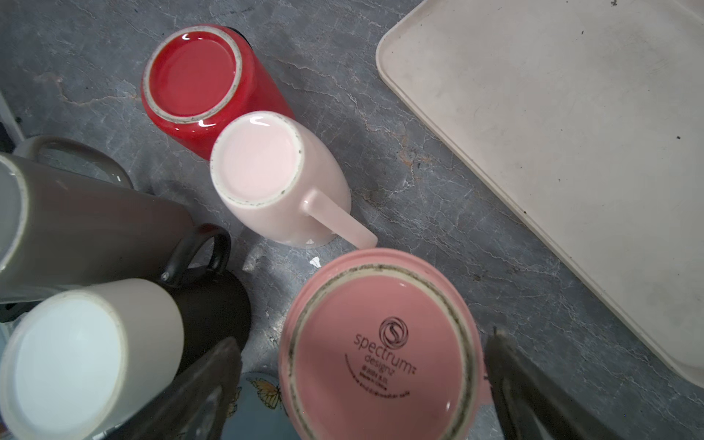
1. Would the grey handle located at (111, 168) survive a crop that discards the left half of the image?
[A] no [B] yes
A
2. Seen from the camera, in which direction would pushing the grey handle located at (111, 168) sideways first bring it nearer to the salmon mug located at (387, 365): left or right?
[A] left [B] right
B
